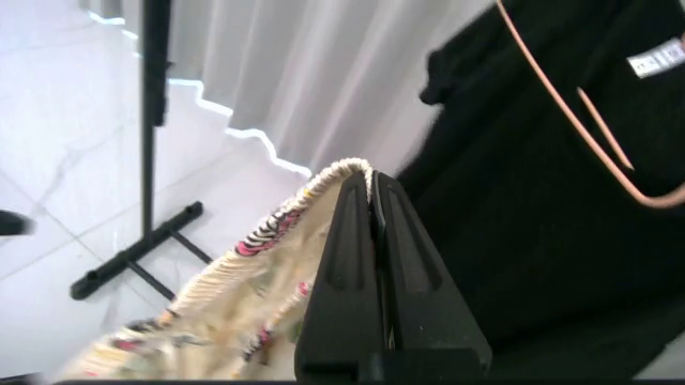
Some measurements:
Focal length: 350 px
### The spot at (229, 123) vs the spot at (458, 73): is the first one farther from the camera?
Yes.

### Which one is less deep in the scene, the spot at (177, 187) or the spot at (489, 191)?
The spot at (489, 191).

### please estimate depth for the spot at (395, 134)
110.0 cm.

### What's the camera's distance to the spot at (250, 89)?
126.0 cm.

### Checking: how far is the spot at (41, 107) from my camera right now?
109.3 cm.

